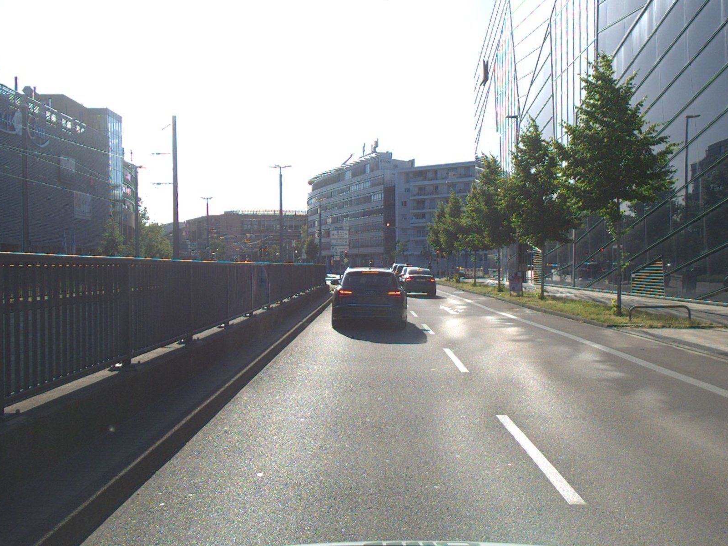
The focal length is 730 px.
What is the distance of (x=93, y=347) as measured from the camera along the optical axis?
6.14 m

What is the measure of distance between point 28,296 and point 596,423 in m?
4.95

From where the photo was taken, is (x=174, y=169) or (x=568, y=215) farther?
(x=174, y=169)

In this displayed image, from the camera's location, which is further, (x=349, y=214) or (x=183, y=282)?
(x=349, y=214)

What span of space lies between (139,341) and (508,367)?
5318 mm

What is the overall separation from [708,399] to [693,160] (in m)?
20.6

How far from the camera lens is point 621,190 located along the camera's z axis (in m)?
21.3

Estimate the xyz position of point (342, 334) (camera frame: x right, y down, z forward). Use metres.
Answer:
(-0.42, 1.16, 14.62)

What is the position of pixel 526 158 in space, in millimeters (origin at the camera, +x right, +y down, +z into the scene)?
(6947, -4653, 31187)

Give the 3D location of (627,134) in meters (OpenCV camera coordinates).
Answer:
(7.48, -3.73, 20.65)

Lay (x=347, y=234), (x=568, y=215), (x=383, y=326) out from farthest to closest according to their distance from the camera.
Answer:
(x=347, y=234) → (x=568, y=215) → (x=383, y=326)

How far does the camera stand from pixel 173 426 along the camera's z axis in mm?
5984

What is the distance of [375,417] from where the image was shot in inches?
276

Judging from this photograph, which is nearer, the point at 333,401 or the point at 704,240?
the point at 333,401

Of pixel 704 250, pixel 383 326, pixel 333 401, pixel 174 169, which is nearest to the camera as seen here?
pixel 333 401

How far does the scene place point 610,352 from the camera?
12.3m

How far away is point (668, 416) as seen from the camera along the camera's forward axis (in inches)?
285

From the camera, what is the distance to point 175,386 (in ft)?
25.5

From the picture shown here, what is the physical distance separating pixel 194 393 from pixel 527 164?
26.0 metres

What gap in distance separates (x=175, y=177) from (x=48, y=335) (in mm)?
36759

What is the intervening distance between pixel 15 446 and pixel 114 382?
1.70m

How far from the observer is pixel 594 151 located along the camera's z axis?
20.6 m

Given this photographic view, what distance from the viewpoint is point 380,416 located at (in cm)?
709
